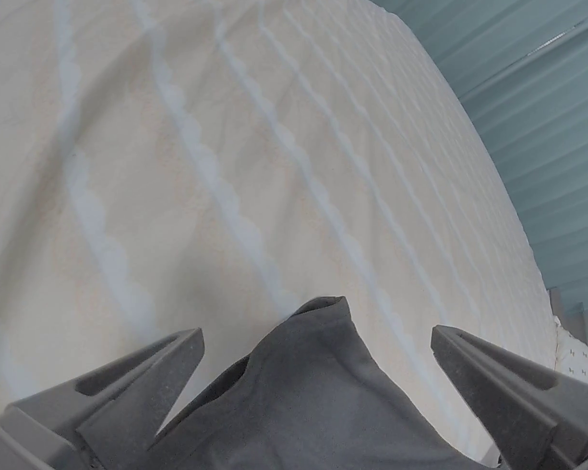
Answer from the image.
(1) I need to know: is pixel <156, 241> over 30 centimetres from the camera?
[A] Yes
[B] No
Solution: [B]
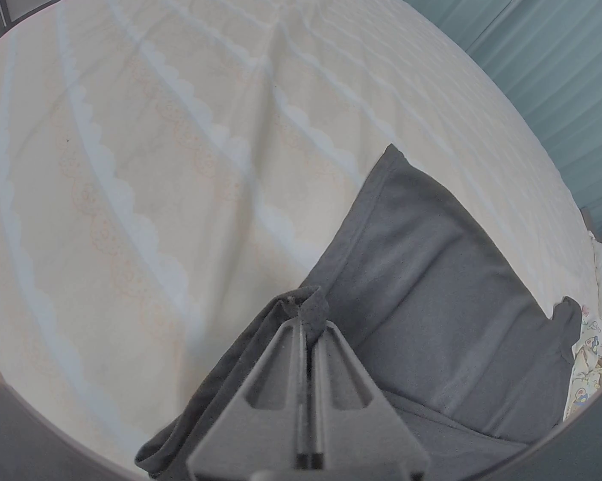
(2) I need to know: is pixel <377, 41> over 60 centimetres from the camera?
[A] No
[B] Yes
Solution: [A]
